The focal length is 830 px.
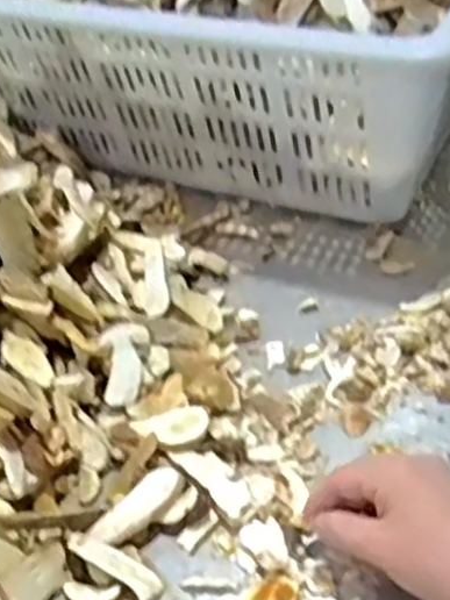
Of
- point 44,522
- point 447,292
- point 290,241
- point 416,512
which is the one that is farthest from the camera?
point 290,241

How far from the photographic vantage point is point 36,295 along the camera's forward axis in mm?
583

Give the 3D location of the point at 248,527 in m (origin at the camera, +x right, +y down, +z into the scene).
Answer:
(0.015, 0.142, 0.508)

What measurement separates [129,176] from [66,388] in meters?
0.317

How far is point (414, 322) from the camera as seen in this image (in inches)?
24.26

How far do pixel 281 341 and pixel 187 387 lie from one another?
86 mm

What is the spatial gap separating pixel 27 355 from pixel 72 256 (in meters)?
0.089

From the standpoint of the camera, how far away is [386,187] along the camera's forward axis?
0.692 metres

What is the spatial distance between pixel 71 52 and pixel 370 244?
12.10 inches

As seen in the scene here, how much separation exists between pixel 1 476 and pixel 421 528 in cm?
26.9

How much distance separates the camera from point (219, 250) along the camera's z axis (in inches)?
28.88

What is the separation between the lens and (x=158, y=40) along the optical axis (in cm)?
67.2

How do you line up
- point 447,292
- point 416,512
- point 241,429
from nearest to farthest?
point 416,512
point 241,429
point 447,292

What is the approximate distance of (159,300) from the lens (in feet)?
2.008

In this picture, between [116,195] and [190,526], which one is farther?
[116,195]

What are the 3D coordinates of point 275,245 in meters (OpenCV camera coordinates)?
(0.044, -0.047, 0.727)

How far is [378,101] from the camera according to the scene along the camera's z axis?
2.082 feet

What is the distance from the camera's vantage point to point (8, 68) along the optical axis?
788 millimetres

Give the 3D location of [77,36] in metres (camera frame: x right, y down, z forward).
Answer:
(-0.124, -0.221, 0.715)

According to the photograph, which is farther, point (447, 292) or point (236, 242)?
point (236, 242)

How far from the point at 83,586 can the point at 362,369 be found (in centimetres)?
24.4

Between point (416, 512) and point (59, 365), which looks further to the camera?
point (59, 365)

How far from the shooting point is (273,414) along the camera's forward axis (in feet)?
1.879
